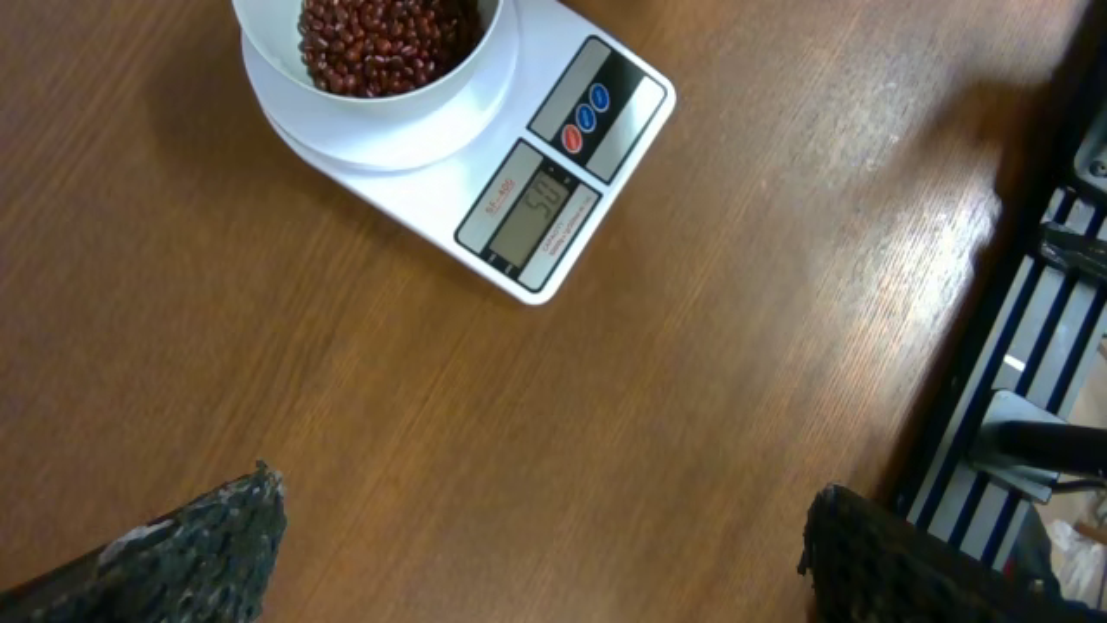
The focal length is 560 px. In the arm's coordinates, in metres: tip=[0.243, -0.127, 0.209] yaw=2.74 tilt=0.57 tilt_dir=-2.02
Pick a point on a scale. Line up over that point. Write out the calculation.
Scale: at (497, 173)
Where the gripper would land: (541, 419)
Offset right in the image: about -0.025 m
Offset up in the image: about 0.133 m
Image right, in the arm's axes = (cos(yaw), sin(yaw)) = (cos(2.74), sin(2.74)) = (-0.920, 0.391)
Image up, in the arm's axes = (-sin(yaw), cos(yaw)) = (-0.391, -0.920)
Move = offset right * image right + offset up * image up = -0.025 * (-0.920, 0.391) + 0.133 * (-0.391, -0.920) = (-0.029, -0.132) m
Goal = tip + move = (0.243, -0.127) + (-0.029, -0.132) = (0.214, -0.259) m
Distance to move = sqrt((-0.029)^2 + (-0.132)^2) = 0.135 m
Lined up to begin with (within 0.02 m)? 0.135 >= 0.02, so no
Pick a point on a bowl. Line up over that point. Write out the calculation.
Bowl: at (279, 54)
Where the gripper would land: (541, 419)
Offset right in the image: about -0.124 m
Offset up in the image: about 0.171 m
Image right, in the arm's axes = (cos(yaw), sin(yaw)) = (cos(2.74), sin(2.74)) = (-0.920, 0.391)
Image up, in the arm's axes = (-sin(yaw), cos(yaw)) = (-0.391, -0.920)
Move = offset right * image right + offset up * image up = -0.124 * (-0.920, 0.391) + 0.171 * (-0.391, -0.920) = (0.047, -0.206) m
Goal = tip + move = (0.243, -0.127) + (0.047, -0.206) = (0.290, -0.333) m
Distance to move = sqrt(0.047^2 + (-0.206)^2) = 0.211 m
Lined up to begin with (within 0.02 m)? 0.211 >= 0.02, so no
